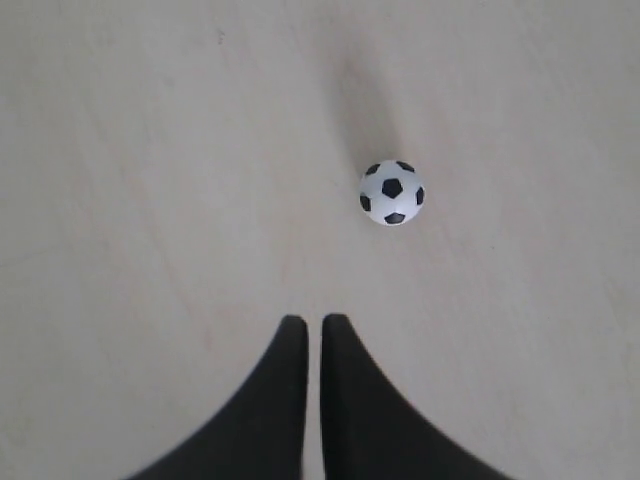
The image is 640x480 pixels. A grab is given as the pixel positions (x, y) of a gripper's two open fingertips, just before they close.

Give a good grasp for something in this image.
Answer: [[364, 149], [414, 237]]

